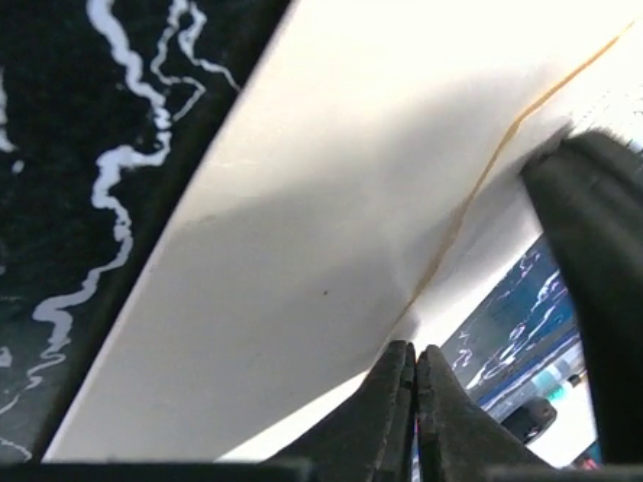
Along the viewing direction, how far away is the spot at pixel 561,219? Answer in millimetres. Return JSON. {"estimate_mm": 98}
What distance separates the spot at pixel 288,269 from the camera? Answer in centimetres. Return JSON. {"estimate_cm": 8.7}
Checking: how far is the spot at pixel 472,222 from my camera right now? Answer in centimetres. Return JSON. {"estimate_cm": 11.3}
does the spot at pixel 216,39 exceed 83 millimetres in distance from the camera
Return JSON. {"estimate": false}
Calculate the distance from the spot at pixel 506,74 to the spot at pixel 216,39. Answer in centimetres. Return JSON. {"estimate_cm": 4.3}
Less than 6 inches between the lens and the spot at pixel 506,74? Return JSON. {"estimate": true}
